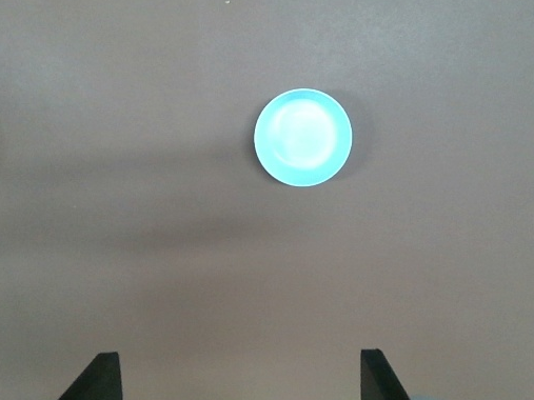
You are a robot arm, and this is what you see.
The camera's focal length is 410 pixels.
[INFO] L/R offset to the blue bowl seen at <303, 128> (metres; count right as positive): 0.061
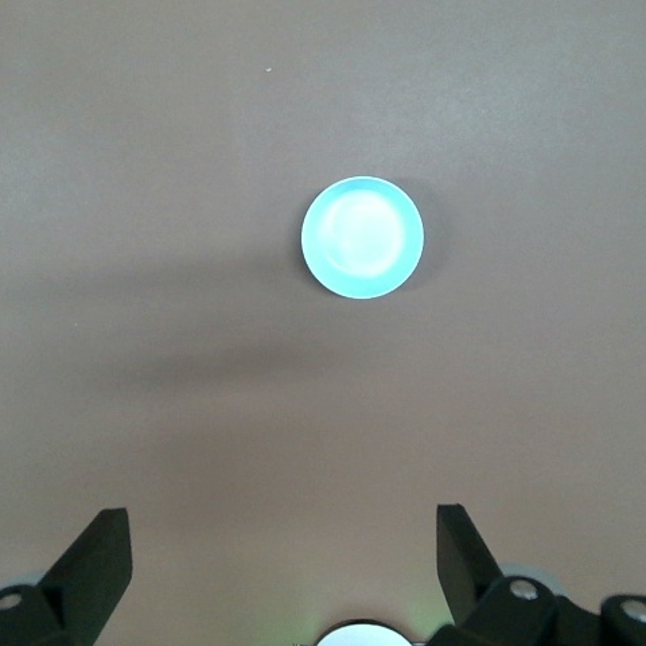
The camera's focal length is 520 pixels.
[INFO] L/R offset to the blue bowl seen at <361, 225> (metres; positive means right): 0.060
